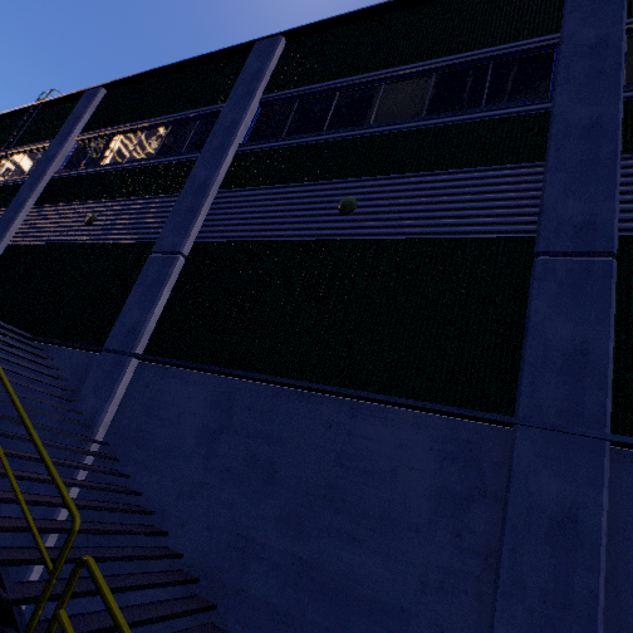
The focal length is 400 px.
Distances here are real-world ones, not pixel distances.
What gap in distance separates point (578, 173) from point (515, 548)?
5366mm

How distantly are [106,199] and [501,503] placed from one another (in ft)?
41.0

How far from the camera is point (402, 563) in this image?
4.74 metres

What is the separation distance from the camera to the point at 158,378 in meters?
7.85

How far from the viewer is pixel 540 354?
16.7 ft

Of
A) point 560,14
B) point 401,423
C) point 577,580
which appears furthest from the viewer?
point 560,14

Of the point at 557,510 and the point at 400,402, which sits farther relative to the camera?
the point at 400,402

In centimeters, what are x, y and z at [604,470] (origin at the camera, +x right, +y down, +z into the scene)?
(318, 171, 426)

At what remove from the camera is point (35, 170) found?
14581 millimetres

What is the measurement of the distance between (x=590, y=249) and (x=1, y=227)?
53.1 ft

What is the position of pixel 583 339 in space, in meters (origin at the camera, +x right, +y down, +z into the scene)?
(3.37, 0.31, 4.99)

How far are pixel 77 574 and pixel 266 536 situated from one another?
2672mm

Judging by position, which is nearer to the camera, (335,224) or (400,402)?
(400,402)

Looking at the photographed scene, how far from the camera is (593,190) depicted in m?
5.92

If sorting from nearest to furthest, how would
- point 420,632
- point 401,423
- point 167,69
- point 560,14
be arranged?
1. point 420,632
2. point 401,423
3. point 560,14
4. point 167,69

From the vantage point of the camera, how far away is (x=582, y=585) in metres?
3.86

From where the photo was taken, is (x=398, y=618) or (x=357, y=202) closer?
(x=398, y=618)

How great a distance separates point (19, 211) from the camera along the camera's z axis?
1354cm

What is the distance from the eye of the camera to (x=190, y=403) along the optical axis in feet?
23.8

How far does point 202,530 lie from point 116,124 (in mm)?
13660

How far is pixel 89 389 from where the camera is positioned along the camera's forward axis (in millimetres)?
8163

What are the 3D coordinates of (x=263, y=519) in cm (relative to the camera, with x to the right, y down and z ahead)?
(-77, 298, 569)

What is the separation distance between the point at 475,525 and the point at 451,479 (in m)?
0.58
